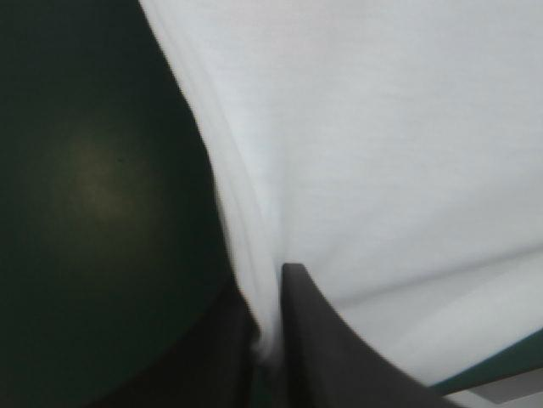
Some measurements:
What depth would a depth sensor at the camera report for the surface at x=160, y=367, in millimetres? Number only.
69
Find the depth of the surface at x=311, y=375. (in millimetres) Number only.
67
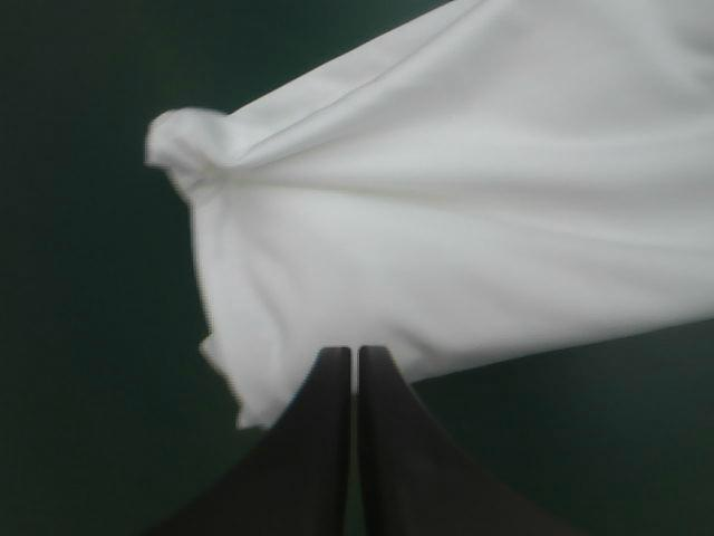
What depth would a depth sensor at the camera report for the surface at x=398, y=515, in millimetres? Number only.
61
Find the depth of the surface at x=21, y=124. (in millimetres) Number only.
296
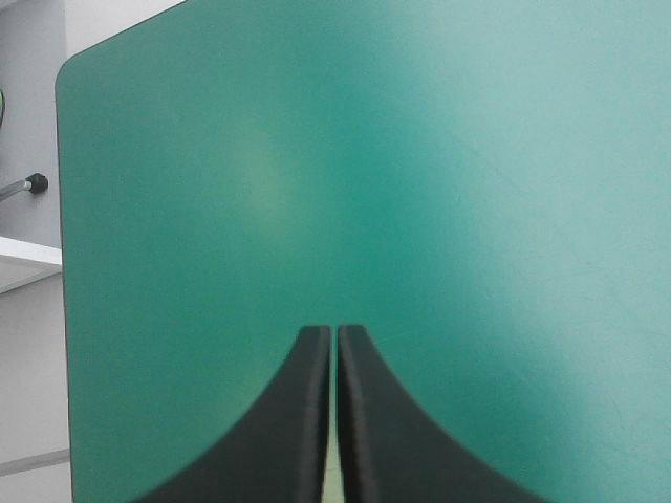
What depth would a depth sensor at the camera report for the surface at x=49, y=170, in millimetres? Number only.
1777
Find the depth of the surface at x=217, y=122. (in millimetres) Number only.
488
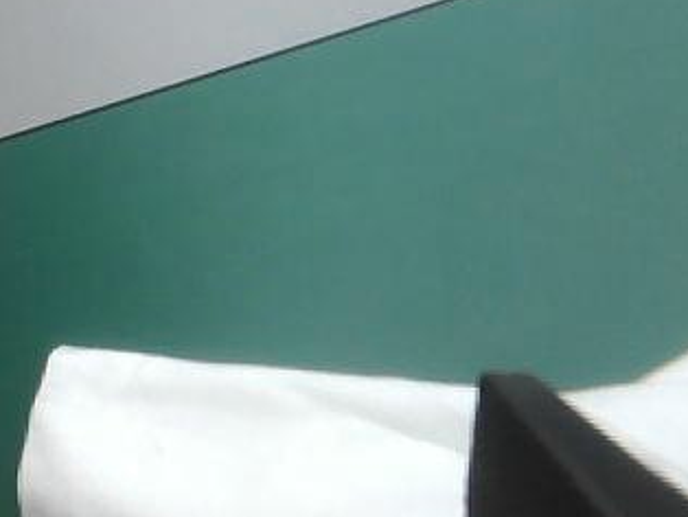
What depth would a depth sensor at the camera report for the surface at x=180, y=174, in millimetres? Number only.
389
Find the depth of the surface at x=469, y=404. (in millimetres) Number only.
344
